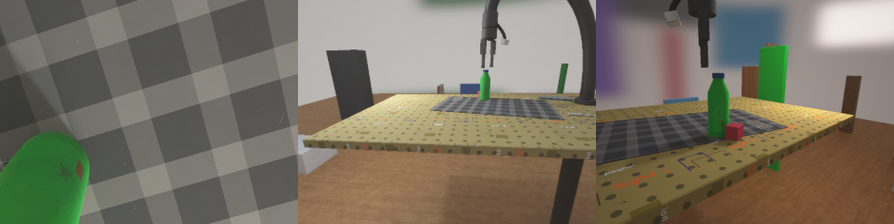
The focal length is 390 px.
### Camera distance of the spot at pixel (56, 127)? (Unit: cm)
27.5 cm.

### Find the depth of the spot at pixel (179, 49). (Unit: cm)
26.9 cm.

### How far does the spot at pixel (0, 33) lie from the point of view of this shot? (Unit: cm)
25.9 cm.

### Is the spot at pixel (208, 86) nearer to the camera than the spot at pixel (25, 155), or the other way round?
The spot at pixel (25, 155).

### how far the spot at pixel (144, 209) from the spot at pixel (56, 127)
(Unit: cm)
9.0 cm.

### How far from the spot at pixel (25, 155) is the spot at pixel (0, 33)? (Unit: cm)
9.0 cm.

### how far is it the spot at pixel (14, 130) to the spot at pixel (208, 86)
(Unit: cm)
14.0 cm.

